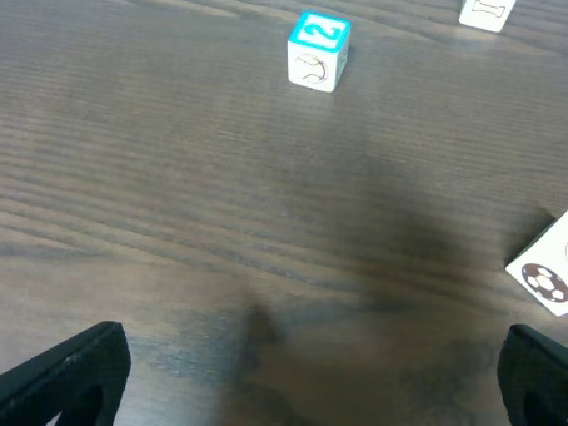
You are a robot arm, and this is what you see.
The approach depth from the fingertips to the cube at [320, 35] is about 17 cm.
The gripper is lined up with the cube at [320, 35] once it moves 1 cm to the right and 6 cm up.
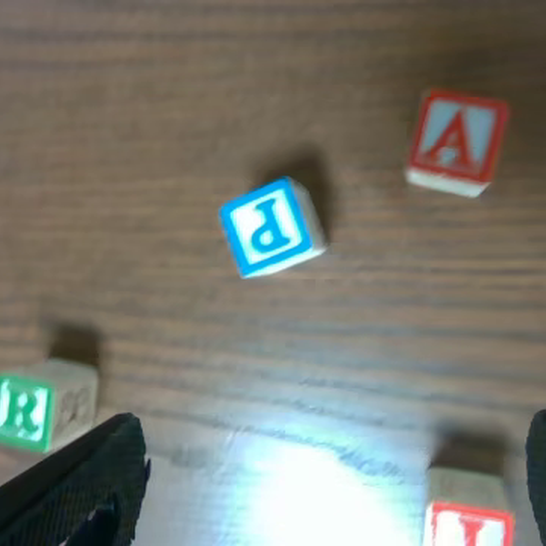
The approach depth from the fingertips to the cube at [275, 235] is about 10 cm.
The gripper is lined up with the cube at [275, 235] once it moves 2 cm to the left and 1 cm up.
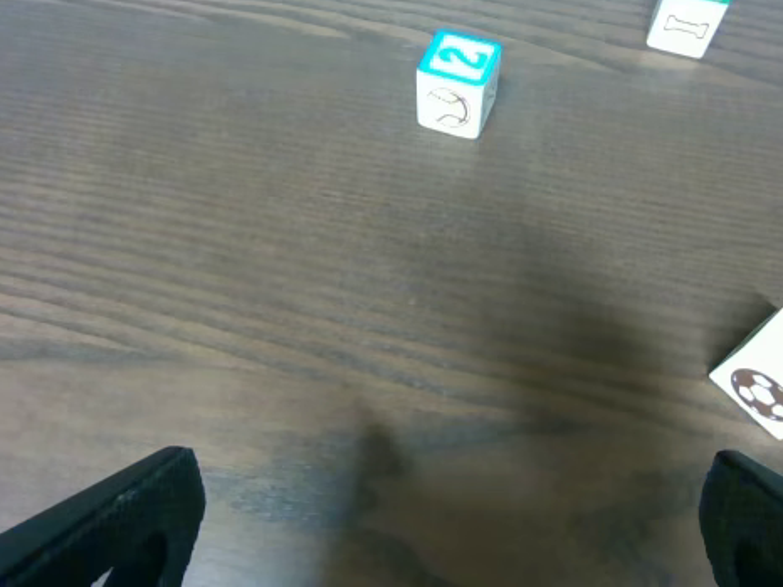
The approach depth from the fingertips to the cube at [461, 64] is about 17 cm.
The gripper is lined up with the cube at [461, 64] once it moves 1 cm to the right and 5 cm up.
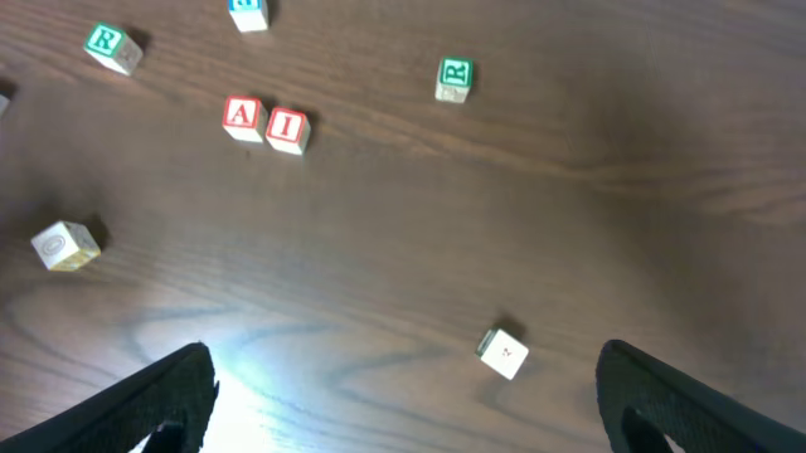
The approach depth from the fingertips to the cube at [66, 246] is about 23 cm.
